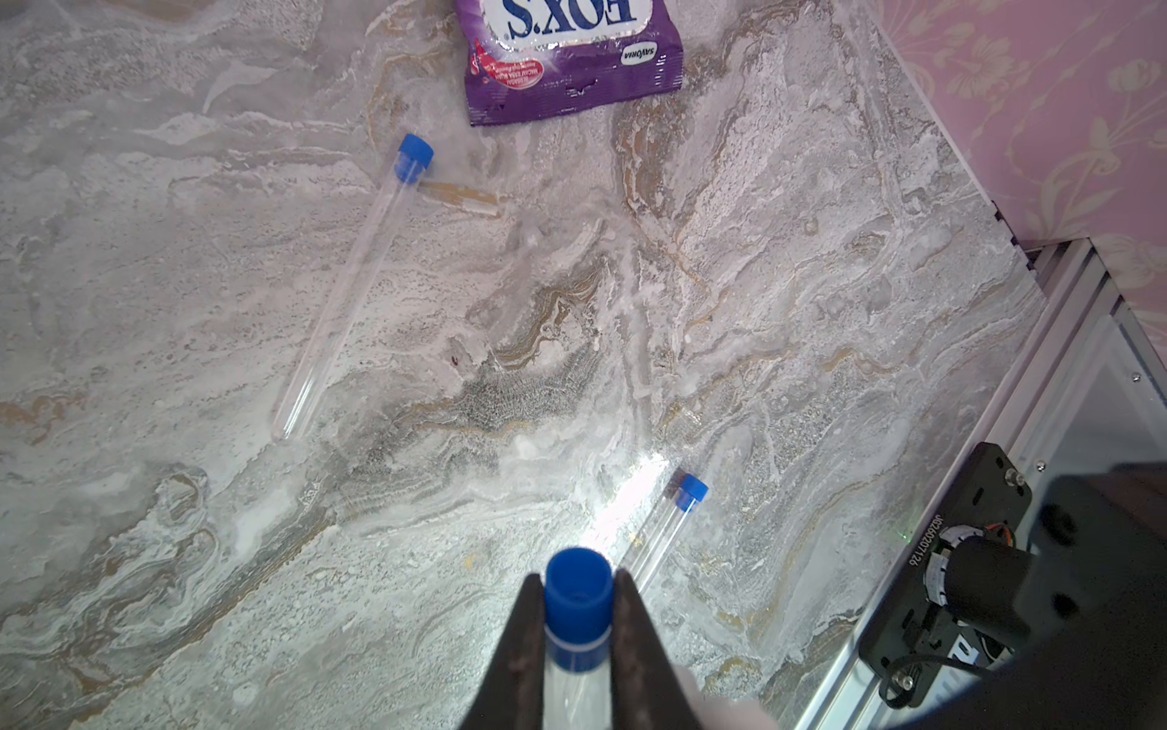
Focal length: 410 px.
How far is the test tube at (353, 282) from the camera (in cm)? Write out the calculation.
True span ≈ 16.1 cm
Opposite edges: (282, 440), (420, 138)
Span in pixels = √((420 - 282)² + (440 - 138)²) = 332 px
Distance = focal length × true span / span in pixels = 410 × 16.1 / 332 = 19.9 cm
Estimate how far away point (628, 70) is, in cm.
24.2
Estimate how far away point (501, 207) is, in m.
0.237
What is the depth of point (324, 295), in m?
0.212
